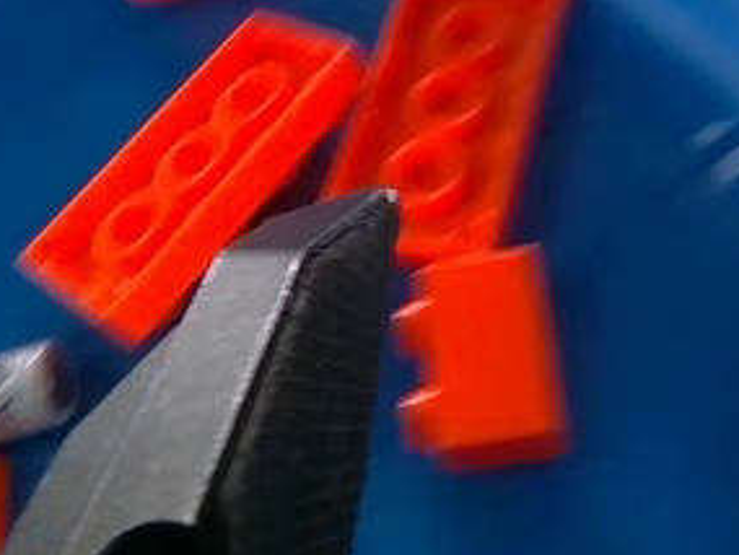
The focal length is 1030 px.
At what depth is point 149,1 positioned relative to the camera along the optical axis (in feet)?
0.682

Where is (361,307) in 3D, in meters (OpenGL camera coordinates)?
(0.000, -0.002, -0.090)

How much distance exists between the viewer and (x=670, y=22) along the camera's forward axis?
6.88 inches

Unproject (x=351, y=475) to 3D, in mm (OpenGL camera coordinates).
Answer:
(-1, -16, -85)

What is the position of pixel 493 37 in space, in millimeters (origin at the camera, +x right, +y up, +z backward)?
(21, 42, -174)

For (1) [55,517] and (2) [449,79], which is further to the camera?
(2) [449,79]

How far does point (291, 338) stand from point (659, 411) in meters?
0.094

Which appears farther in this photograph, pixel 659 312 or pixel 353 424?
pixel 659 312

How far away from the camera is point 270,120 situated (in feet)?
0.579

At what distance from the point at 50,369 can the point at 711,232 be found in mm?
108

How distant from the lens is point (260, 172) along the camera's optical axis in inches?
6.85

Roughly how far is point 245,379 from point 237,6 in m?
0.148

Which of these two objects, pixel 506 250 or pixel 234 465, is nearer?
pixel 234 465

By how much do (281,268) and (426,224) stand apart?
0.291 feet

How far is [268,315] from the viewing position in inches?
2.92

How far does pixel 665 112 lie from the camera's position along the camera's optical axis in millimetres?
170

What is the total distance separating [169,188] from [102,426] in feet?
0.367

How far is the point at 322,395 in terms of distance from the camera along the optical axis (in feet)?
0.258

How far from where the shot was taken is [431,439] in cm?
14.6

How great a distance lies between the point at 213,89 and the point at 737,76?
3.63 inches

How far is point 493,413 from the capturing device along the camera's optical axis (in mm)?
145
